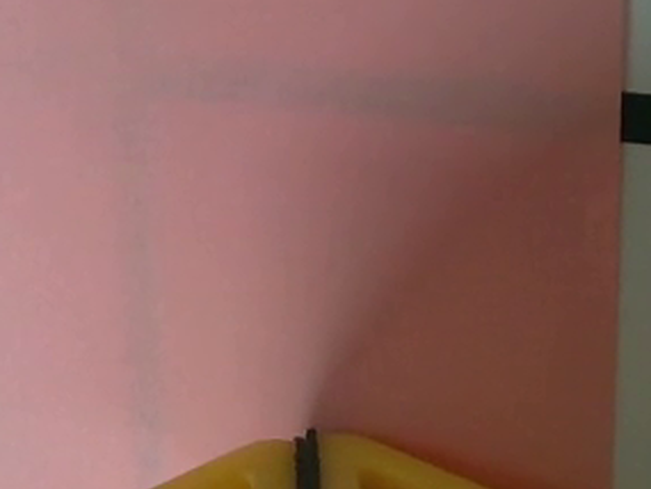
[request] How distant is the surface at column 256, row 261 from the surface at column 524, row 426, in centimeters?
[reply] Best guess: 3.1 cm.
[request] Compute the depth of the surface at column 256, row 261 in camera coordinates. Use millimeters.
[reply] Around 95 mm.
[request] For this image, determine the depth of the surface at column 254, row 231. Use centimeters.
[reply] The depth is 9.4 cm.
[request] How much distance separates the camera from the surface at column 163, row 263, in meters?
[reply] I'd estimate 0.102 m.
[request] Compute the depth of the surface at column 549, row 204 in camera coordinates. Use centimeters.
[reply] Close to 7.8 cm.
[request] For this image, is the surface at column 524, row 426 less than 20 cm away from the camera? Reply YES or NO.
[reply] YES
